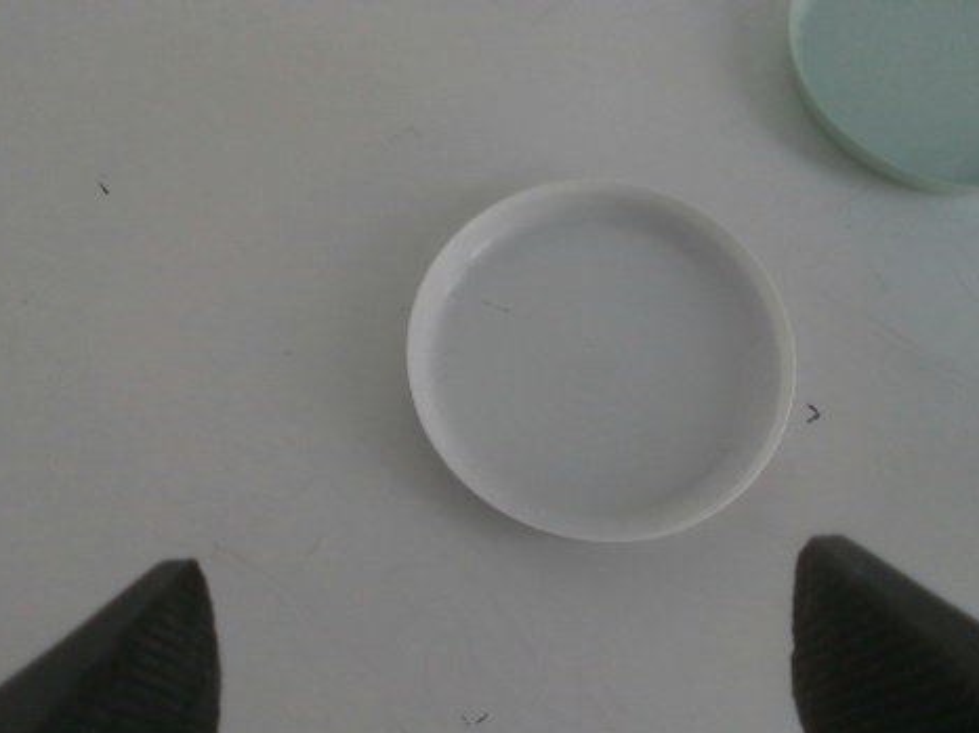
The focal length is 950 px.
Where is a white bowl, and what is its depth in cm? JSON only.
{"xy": [599, 343], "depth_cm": 48.8}
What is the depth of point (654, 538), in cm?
42.0
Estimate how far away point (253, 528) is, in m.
0.442
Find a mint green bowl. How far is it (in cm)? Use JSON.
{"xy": [959, 87], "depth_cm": 55.5}
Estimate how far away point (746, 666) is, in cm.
42.2
